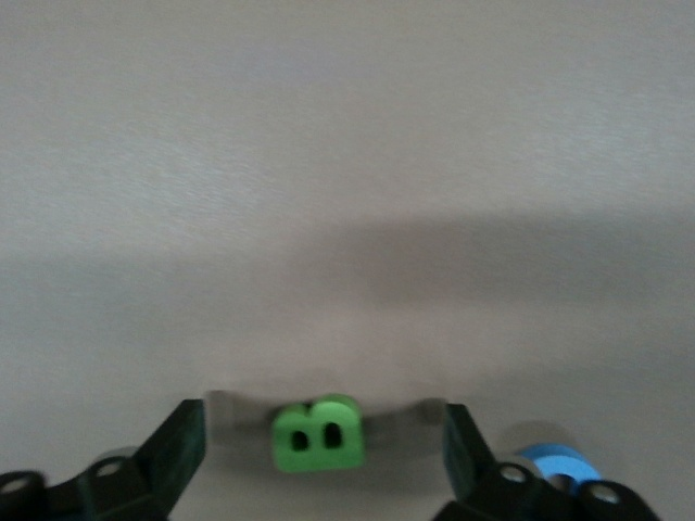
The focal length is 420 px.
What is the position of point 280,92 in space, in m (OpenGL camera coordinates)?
(-0.024, 0.058, -0.141)

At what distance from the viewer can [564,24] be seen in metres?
0.135

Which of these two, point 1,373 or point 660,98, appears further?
point 1,373

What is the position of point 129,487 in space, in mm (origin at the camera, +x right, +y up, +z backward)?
(-54, -55, -102)

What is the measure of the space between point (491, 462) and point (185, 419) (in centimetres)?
9.6

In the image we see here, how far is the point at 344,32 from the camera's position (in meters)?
0.138

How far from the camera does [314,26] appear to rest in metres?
0.138

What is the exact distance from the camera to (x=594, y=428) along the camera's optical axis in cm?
15.1

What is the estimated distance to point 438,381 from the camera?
15.1 centimetres

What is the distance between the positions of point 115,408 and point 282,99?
0.129 m

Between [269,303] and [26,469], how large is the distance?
117mm

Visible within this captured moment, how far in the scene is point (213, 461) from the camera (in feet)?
0.519

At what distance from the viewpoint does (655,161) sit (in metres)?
0.139

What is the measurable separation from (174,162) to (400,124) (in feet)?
0.258

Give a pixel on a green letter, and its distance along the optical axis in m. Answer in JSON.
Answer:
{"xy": [316, 436], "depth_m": 0.149}

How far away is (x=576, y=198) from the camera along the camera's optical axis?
0.464 feet
